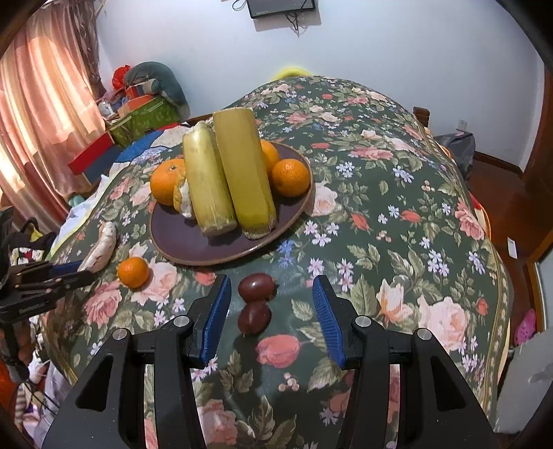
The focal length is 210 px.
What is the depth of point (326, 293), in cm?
9.9
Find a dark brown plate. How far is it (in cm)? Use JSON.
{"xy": [177, 237], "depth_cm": 21.3}
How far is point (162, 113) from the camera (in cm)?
133.6
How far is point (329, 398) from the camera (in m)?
0.102
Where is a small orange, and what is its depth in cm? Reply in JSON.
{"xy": [290, 177], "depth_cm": 18.5}
